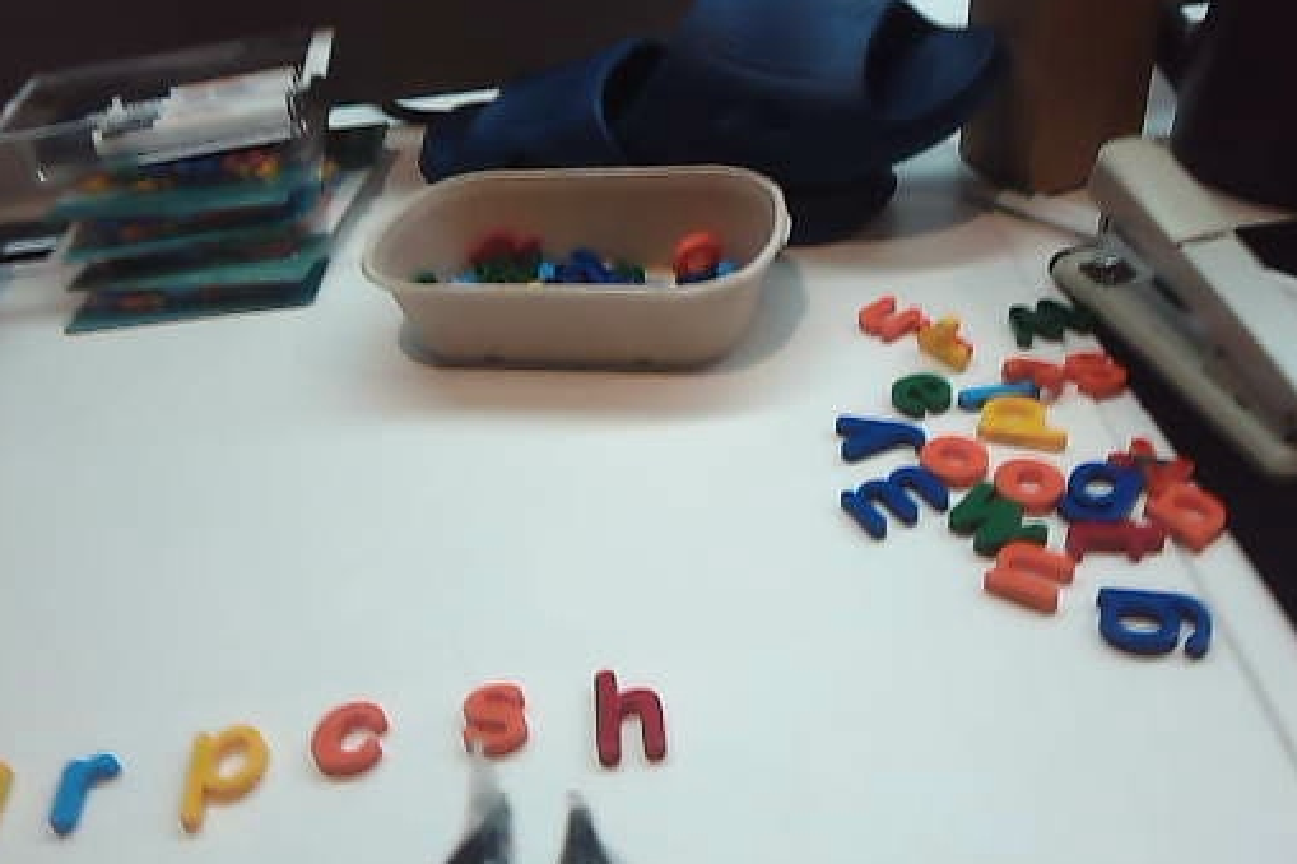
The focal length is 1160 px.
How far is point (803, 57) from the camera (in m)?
0.544
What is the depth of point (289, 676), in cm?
38.7
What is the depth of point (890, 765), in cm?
33.3
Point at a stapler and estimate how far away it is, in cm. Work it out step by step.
Location: (1168, 276)
Opposite edges: (1162, 373), (1265, 271)
Size in the image = √((1265 - 1162)² + (373 - 271)²) = 145 px
True size ≈ 5.2 cm
Distance = focal length × true size / size in the image = 1160 × 5.2 / 145 = 41.6 cm
